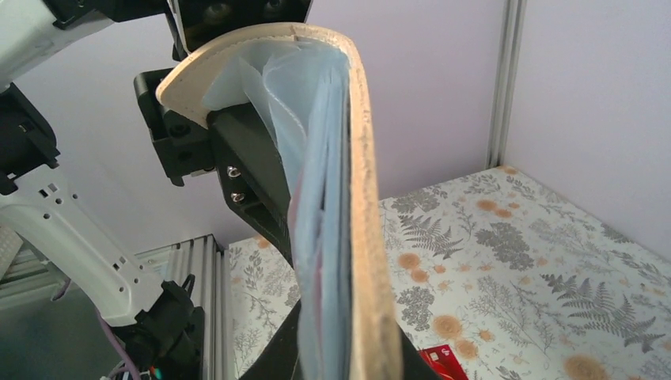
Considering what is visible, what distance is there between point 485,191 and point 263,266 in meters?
0.517

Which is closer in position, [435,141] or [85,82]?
[85,82]

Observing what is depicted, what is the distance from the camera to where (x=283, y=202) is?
0.399 feet

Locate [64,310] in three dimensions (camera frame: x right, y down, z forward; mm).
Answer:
(-510, 220, 629)

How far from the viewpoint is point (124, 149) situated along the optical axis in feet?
2.054

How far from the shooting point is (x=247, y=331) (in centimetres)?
54.7

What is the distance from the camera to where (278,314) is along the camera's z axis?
1.855ft

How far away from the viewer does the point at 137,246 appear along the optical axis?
0.739 m

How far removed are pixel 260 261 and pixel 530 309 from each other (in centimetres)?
47.8

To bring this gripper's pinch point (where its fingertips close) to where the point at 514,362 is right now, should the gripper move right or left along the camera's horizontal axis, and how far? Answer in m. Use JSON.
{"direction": "right", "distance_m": 0.236}

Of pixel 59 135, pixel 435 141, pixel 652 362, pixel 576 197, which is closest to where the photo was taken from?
pixel 652 362

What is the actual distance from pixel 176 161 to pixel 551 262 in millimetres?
628

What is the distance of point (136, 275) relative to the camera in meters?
0.402

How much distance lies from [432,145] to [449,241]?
26.5 centimetres

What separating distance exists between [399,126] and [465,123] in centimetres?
17.6

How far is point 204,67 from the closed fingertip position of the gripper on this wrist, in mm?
94

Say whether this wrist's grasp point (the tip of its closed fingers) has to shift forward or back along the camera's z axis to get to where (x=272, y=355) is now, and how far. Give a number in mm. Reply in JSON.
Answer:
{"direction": "back", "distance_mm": 34}

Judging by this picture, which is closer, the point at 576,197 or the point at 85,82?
the point at 85,82

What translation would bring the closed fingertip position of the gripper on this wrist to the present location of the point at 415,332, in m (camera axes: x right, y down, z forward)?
(0.115, 0.174, 0.412)

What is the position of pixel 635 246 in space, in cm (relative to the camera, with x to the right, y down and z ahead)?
(51.9, 9.3, 58.4)

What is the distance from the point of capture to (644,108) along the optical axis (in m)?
0.525

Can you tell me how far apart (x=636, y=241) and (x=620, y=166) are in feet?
0.445

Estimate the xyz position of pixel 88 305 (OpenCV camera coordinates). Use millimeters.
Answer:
(-467, 212, 631)

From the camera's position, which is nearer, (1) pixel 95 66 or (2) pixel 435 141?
(1) pixel 95 66

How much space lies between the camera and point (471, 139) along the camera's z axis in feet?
2.756

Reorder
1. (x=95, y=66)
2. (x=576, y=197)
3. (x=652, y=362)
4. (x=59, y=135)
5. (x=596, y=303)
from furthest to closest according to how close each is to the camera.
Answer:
(x=576, y=197), (x=59, y=135), (x=95, y=66), (x=596, y=303), (x=652, y=362)

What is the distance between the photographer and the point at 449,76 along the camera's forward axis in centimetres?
73.8
